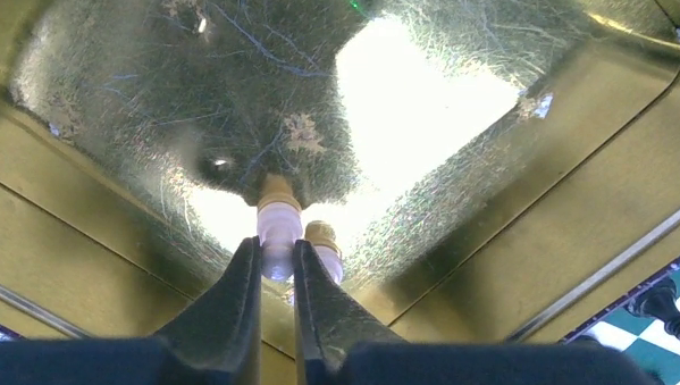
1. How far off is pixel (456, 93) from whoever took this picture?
15.4cm
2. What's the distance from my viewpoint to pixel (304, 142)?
15.6cm
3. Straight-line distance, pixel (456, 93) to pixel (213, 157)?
7.9cm
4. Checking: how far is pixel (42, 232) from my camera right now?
13.2cm
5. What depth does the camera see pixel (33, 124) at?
14.1cm
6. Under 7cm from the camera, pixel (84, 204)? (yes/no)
no
